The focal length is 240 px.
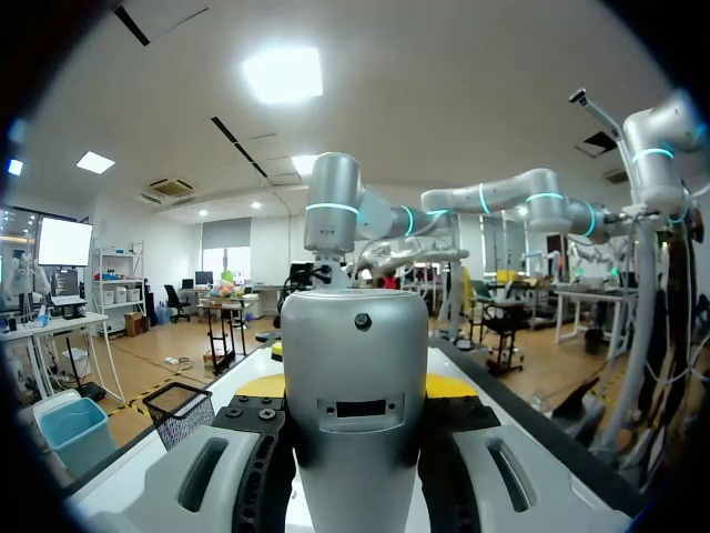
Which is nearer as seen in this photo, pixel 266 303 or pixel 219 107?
pixel 219 107

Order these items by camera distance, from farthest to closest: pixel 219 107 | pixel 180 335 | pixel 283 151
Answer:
pixel 180 335 > pixel 283 151 > pixel 219 107

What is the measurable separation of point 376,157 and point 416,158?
576 mm

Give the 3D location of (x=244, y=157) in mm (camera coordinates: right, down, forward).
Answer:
(-1562, -1587, 2607)

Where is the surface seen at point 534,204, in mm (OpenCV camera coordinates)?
(494, -199, 513)

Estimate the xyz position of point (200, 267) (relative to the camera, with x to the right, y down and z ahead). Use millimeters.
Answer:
(-3820, -184, 4669)

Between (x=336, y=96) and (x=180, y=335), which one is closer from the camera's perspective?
(x=336, y=96)

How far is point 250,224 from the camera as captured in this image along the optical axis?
15.808 ft

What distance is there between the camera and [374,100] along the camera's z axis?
5.864 ft

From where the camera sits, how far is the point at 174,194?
10.378 ft

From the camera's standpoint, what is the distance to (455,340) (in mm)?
2163

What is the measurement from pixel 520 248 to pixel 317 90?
4.832 meters

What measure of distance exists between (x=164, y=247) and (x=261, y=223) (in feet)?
7.855

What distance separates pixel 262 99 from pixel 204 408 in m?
2.278

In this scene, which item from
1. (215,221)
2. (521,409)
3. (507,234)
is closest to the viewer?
(521,409)

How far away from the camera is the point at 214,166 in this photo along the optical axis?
2.640m

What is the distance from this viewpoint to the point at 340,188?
0.393 m

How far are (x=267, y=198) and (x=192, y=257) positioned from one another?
2638 mm

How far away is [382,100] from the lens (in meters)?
1.790

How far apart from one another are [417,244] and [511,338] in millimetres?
1418

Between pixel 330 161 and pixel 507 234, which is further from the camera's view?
pixel 507 234

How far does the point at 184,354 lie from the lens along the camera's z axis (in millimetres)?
2285

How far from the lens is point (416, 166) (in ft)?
10.662
